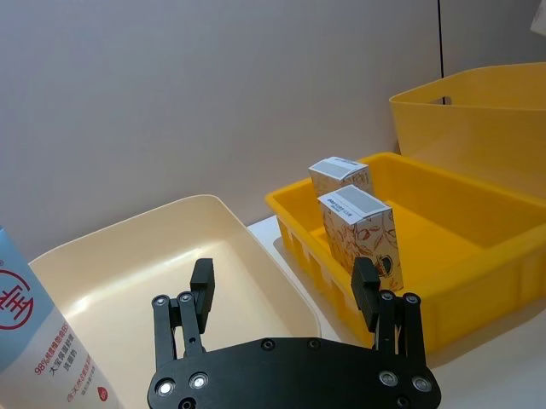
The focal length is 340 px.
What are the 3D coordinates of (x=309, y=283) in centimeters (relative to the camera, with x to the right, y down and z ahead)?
(3.9, 8.2, 35.5)

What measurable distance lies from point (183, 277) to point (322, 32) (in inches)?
15.01

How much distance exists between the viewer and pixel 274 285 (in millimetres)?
300

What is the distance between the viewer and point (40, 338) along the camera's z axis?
0.205 meters

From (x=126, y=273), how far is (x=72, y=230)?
88 millimetres

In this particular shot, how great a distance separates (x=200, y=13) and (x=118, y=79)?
4.98 inches

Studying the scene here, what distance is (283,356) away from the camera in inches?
4.87

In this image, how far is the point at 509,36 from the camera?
0.589 metres

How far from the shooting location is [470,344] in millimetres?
248

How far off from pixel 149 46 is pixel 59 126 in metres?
0.141

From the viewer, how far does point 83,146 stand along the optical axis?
1.321ft

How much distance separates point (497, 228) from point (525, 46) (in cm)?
50.9

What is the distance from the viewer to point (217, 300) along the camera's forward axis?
36.5 cm

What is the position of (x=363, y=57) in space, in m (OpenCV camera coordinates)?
(0.138, -0.224, 0.501)

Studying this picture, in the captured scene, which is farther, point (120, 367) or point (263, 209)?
point (263, 209)

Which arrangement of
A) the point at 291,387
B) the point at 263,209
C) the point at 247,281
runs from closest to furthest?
the point at 291,387 → the point at 247,281 → the point at 263,209

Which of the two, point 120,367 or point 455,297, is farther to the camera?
point 120,367

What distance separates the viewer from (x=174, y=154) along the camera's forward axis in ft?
1.457

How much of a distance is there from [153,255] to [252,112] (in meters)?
0.238

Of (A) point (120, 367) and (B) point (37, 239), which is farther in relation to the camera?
(B) point (37, 239)

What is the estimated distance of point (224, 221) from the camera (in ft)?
1.421

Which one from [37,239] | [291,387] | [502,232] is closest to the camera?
[291,387]

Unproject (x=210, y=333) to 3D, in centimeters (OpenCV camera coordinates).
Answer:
(-6.0, 12.4, 32.5)
